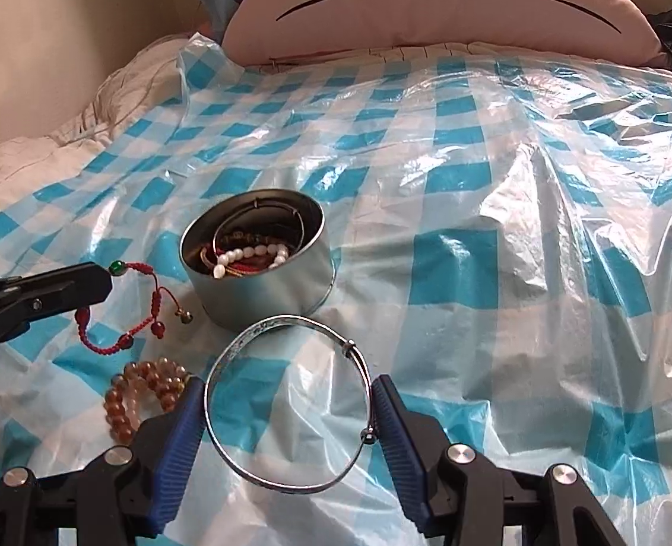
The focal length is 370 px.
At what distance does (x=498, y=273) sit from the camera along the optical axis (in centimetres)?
20.5

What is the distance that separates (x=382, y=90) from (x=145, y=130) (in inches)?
16.69

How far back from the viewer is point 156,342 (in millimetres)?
224

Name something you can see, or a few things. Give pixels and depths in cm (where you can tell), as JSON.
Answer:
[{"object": "round metal tin", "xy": [306, 284], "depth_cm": 22.1}, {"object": "amber bead bracelet", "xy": [145, 390]}, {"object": "silver bangle", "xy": [288, 402]}, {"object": "red cord bracelet", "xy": [121, 340]}]

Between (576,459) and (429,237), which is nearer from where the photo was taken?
(576,459)

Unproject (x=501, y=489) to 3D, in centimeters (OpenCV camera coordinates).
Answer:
(3.8, 4.6, 6.3)

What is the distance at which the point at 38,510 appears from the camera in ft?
0.15

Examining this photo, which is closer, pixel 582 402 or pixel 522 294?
pixel 582 402

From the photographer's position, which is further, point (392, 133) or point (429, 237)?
point (392, 133)

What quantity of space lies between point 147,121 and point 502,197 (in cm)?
61.0

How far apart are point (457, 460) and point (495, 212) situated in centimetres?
19.9

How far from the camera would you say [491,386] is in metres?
0.17

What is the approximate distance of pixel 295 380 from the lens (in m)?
0.18

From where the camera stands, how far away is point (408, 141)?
375mm

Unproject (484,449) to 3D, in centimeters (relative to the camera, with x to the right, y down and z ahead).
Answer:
(6.8, 7.5, 13.8)

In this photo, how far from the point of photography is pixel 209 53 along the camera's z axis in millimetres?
673

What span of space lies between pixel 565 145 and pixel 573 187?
115 mm

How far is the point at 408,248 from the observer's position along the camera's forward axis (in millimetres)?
239
